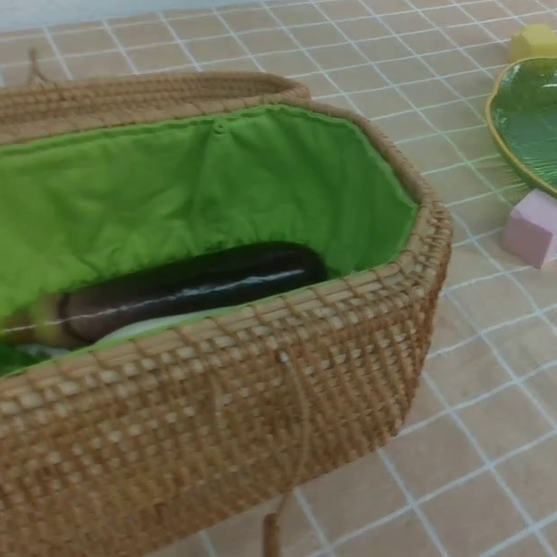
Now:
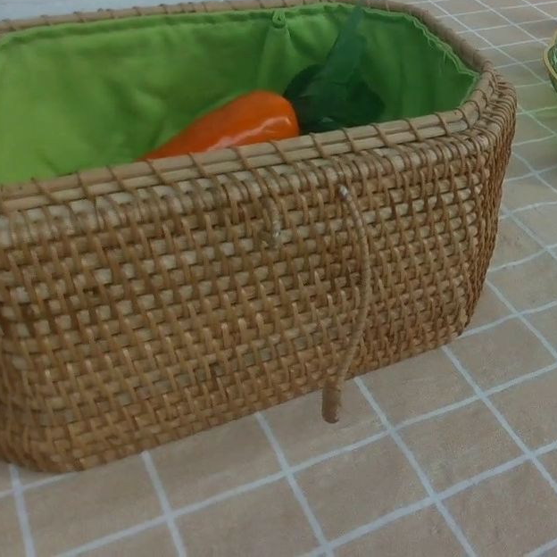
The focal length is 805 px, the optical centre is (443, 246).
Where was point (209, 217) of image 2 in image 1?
[153, 396]
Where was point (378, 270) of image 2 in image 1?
[316, 408]
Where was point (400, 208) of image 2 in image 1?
[338, 358]
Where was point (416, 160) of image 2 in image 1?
[353, 318]
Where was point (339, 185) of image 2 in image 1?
[279, 351]
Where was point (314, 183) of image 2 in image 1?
[255, 353]
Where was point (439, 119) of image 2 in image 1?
[376, 275]
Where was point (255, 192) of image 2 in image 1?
[197, 369]
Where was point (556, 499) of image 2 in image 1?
out of view
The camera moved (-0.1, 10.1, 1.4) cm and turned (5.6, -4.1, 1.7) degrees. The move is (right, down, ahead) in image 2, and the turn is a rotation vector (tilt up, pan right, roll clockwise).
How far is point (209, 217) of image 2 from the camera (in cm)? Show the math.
Same point in image 1: (153, 396)
Lens distortion: small
With the camera's turn undone = (153, 396) rotated by (-5.6, 4.1, -1.7) degrees = (216, 483)
Shift in y = 483 - 217 = 266 px
Pixels from centre = 483 - 246 = 237 px
Depth = (focal length * move down - pixels from centre * move ahead) / shift = (805 * 10.1 - 237 * 1.4) / 266 = (8130.5 - 331.8) / 266 = 7798.7 / 266 = 29.3 cm
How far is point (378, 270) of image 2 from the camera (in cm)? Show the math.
Same point in image 1: (316, 408)
Lens distortion: small
With the camera's turn undone = (316, 408) rotated by (-5.6, 4.1, -1.7) degrees = (378, 493)
Shift in y = 493 - 270 = 223 px
Pixels from centre = 493 - 246 = 247 px
Depth = (focal length * move down - pixels from centre * move ahead) / shift = (805 * 10.1 - 247 * 1.4) / 223 = (8130.5 - 345.8) / 223 = 7784.7 / 223 = 34.9 cm
